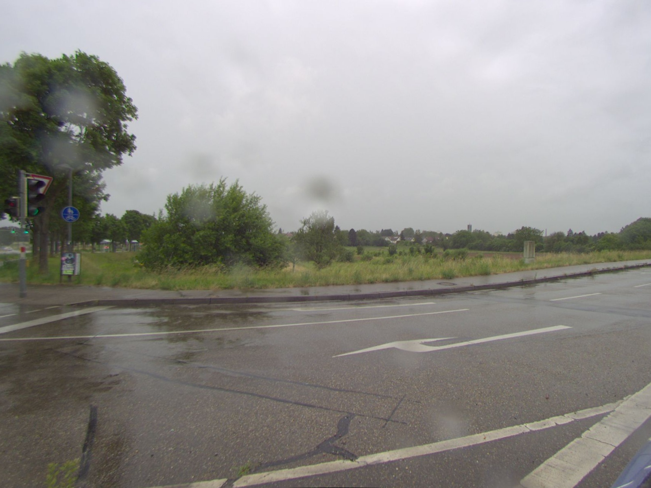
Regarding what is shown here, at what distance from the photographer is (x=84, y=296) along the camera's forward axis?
12235 millimetres

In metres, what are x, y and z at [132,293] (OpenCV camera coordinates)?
(-5.77, 1.41, 12.28)

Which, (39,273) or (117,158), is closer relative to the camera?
(39,273)

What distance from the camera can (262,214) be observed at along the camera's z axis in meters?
23.8

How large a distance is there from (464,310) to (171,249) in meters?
16.5

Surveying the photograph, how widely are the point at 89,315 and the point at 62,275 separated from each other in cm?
1102

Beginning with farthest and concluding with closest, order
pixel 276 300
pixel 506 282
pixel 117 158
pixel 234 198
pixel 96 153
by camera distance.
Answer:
1. pixel 234 198
2. pixel 117 158
3. pixel 96 153
4. pixel 506 282
5. pixel 276 300

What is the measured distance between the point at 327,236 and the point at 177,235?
1129 inches

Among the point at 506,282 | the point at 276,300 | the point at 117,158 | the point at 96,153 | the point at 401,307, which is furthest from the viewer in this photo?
the point at 117,158

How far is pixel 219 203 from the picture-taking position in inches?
835

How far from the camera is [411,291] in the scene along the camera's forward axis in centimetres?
1291

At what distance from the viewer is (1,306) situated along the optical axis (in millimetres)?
10831

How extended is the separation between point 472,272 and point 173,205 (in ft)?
51.8

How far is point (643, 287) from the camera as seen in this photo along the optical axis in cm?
1347

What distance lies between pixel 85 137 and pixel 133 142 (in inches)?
91.7

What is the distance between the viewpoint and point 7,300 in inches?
466

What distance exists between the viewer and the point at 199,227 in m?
21.5

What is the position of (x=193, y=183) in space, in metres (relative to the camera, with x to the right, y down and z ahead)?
(-7.84, -3.44, 24.14)

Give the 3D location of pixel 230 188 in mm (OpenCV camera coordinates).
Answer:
(-5938, -3341, 25354)

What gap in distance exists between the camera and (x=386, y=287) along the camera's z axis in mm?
13541

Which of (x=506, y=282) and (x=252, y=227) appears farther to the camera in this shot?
(x=252, y=227)

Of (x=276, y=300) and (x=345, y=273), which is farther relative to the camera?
(x=345, y=273)

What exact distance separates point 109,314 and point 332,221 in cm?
3869
